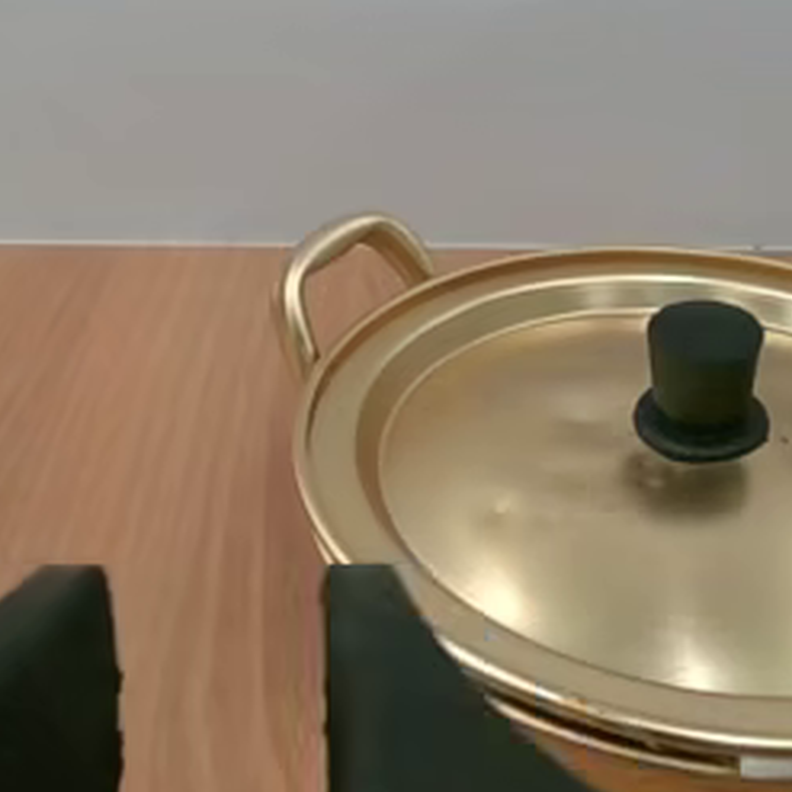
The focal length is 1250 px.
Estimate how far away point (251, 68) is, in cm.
47.1
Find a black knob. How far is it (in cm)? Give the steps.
Position in the image: (707, 379)
Edges: (700, 299), (700, 463)
Size in the image = 463 - 299 = 164 px
Physical size ≈ 3.3 cm
Depth = focal length × physical size / size in the image = 1250 × 3.3 / 164 = 25.2 cm
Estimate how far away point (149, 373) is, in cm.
42.2
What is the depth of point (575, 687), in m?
0.203
